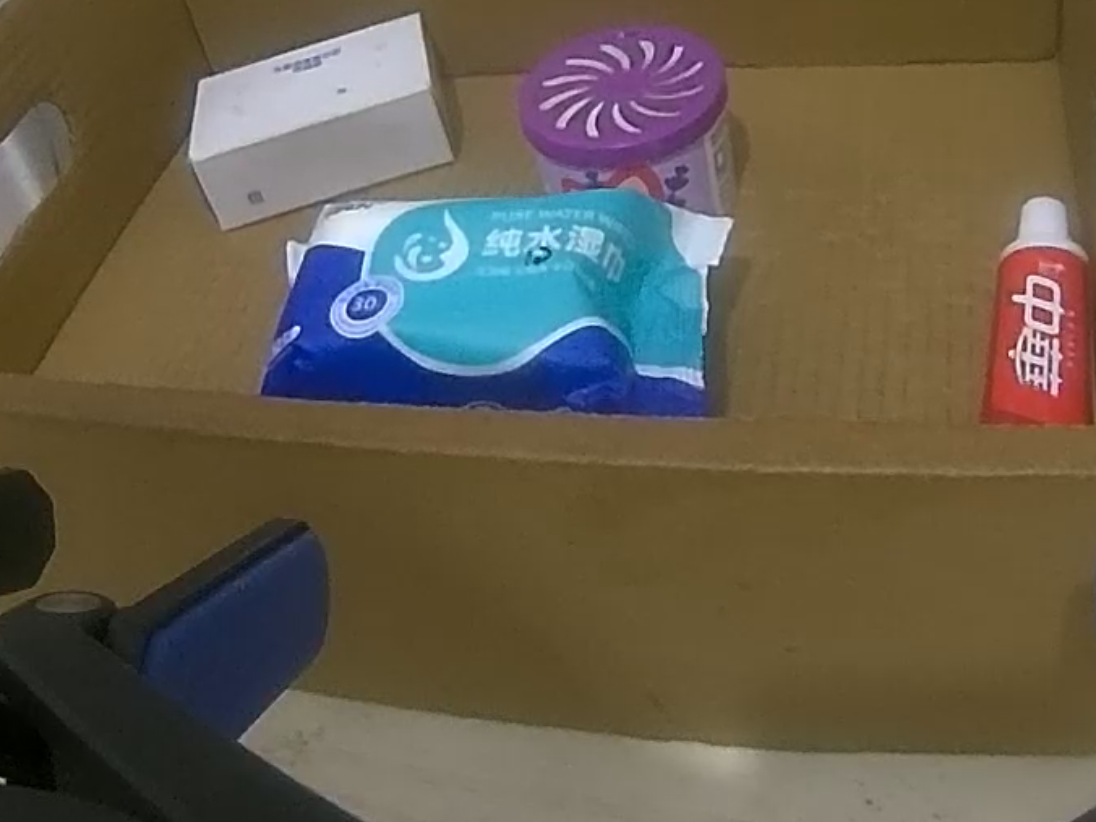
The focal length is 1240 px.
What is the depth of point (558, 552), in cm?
22.0
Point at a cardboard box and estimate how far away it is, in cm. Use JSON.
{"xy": [840, 565], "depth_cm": 20.9}
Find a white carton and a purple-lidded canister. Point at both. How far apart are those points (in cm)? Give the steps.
White carton: at (326, 119), depth ≈ 41.5 cm
Purple-lidded canister: at (625, 104), depth ≈ 36.0 cm
Gap in the image plane ≈ 11.1 cm
Depth gap = 41.5 - 36.0 = 5.5 cm
Total distance = sqrt(gap in the image plane^2 + depth gap^2) = sqrt(11.1^2 + 5.5^2) = 12.4 cm
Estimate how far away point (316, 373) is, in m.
0.29
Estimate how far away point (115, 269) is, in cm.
43.1
